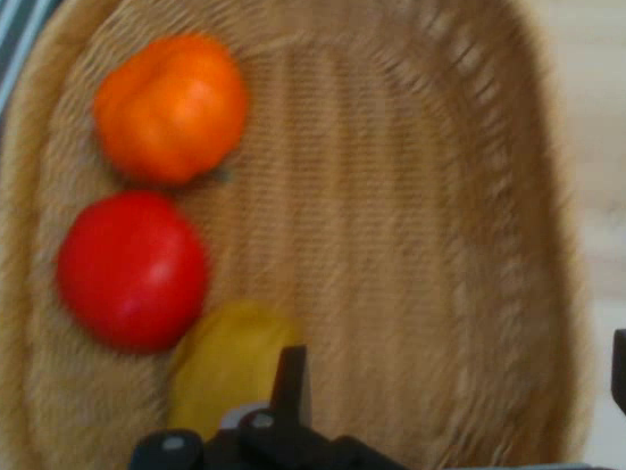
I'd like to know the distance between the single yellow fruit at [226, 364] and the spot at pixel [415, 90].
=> 7.0 in
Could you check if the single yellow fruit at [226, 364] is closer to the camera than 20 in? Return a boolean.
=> True
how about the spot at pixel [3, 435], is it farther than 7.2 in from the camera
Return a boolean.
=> True
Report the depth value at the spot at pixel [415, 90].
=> 14.6 in
